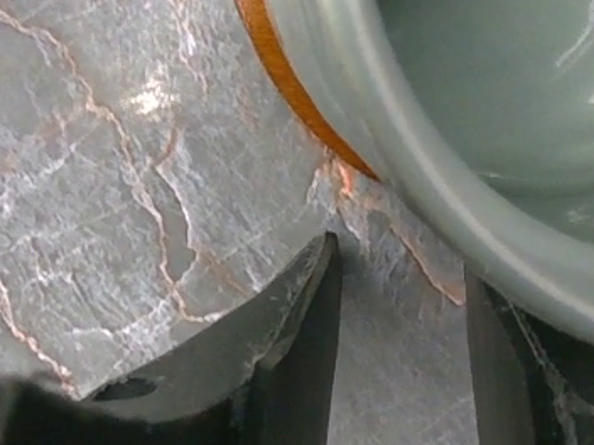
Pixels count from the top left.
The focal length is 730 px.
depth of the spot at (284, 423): 8.3 cm.
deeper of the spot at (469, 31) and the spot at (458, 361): The spot at (458, 361).
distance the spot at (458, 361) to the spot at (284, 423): 9.1 cm.
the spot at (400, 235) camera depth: 15.5 cm.
